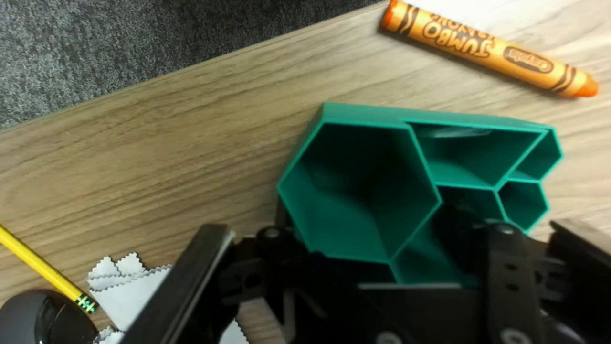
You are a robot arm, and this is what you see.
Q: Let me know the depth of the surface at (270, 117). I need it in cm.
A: 22.6 centimeters
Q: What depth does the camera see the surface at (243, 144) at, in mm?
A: 232 millimeters
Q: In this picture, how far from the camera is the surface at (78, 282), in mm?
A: 271 millimeters
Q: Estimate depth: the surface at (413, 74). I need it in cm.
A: 21.3 centimeters
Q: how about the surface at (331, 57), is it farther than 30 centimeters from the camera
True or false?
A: False
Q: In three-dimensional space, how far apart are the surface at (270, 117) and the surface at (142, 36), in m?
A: 0.905 meters
